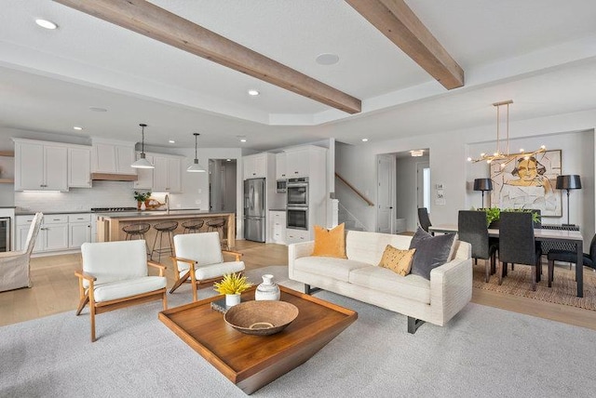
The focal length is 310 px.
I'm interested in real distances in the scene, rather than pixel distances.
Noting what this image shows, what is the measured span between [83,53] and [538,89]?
550cm

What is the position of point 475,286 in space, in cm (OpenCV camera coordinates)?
(236, 117, 407)

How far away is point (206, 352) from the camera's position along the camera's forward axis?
64.8 inches

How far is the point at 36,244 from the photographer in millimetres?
5898

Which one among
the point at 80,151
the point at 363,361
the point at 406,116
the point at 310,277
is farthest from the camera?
the point at 80,151

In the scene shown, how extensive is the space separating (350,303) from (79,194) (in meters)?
6.75

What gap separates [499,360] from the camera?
2.23 m

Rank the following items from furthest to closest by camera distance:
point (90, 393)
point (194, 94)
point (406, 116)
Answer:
1. point (406, 116)
2. point (194, 94)
3. point (90, 393)

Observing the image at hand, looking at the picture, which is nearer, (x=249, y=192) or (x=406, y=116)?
(x=406, y=116)

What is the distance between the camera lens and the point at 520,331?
2703 millimetres

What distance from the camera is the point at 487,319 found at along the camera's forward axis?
9.73 ft

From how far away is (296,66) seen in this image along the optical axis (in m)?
3.57

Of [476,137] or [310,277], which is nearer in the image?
[310,277]

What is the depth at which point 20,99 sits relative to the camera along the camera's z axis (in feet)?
14.4

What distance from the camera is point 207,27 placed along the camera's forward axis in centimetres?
277

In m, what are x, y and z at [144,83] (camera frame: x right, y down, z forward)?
(-1.96, -1.48, 3.91)

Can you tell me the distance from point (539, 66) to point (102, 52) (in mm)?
4524

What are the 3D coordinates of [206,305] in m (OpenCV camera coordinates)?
(-0.71, 0.82, 2.35)

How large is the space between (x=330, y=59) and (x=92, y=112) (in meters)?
4.01

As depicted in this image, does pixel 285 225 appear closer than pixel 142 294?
No

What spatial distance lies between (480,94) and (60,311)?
18.8 feet

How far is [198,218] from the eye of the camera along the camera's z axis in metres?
6.32

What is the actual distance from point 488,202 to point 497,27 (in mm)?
4297
